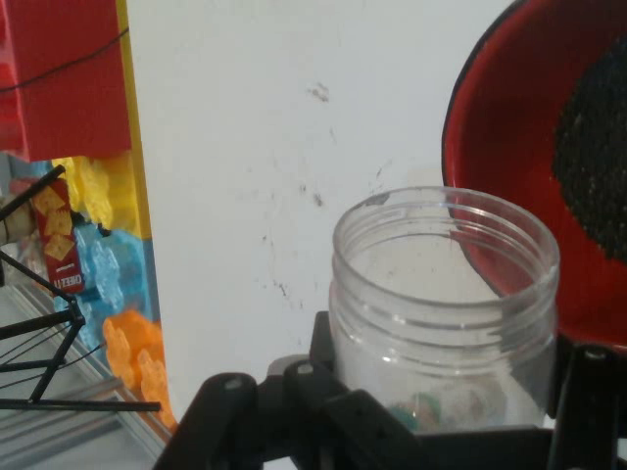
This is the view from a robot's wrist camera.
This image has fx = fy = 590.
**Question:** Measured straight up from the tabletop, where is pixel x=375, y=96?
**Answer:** 0.0 centimeters

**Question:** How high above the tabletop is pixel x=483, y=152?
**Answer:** 4.4 centimeters

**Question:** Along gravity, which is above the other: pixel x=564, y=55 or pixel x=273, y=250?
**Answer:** pixel x=564, y=55

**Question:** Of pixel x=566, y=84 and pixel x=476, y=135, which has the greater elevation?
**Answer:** pixel x=476, y=135

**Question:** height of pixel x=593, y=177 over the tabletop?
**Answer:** 2.3 centimeters

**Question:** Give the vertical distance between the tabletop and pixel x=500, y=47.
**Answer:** 5.7 centimeters

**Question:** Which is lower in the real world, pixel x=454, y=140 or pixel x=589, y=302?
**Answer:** pixel x=589, y=302

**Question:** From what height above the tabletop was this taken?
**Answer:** 28.8 centimeters

